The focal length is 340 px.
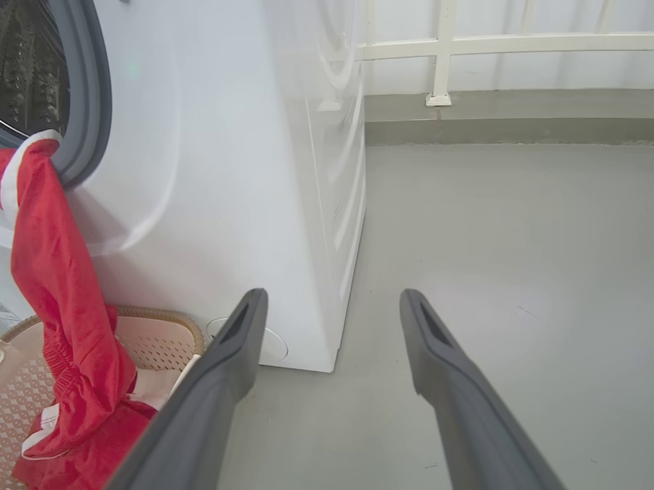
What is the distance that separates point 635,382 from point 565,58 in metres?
1.010

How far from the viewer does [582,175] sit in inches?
32.15

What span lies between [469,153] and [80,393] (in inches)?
39.63

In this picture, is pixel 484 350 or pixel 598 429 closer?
pixel 598 429

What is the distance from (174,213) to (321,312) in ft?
0.587

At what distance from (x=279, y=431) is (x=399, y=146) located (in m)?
0.875

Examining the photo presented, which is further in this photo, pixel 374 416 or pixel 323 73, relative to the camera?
pixel 374 416

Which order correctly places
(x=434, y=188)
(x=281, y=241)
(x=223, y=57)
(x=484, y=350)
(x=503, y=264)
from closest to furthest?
(x=223, y=57) → (x=281, y=241) → (x=484, y=350) → (x=503, y=264) → (x=434, y=188)

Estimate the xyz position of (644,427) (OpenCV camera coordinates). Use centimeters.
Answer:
(38.0, 21.7, 37.5)

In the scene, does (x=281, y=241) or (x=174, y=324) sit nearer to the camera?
(x=281, y=241)

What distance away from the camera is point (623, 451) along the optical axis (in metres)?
0.357

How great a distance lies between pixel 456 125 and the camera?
0.971 meters

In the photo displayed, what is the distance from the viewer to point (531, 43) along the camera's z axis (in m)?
0.936

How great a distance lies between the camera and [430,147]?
1.025 m

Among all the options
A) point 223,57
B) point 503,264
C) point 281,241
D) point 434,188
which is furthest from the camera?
point 434,188

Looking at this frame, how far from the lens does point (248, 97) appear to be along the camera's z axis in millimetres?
229

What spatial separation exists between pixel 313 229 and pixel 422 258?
39.5 cm

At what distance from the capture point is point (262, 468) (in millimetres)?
384

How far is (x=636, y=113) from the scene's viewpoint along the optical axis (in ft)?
2.899

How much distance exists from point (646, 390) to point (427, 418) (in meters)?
0.285

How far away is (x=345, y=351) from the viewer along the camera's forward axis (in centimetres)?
50.4

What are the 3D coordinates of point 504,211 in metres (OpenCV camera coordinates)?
(0.386, -0.073, 0.742)

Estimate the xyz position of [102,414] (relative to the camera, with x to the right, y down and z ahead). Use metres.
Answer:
(-0.235, 0.178, 0.331)
